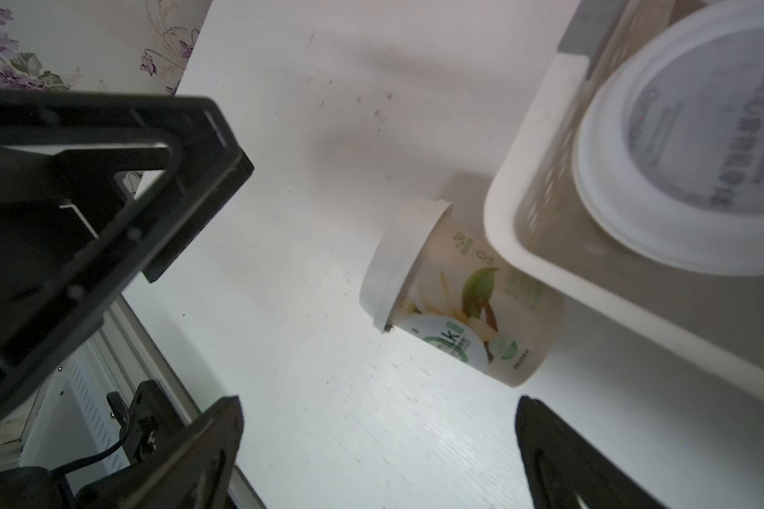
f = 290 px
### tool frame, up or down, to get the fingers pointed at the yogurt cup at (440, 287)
up

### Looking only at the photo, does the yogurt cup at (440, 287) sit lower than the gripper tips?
no

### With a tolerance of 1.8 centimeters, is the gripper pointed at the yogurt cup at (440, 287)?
no

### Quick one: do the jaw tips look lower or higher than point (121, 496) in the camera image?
higher

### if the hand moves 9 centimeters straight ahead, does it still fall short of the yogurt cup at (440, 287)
no

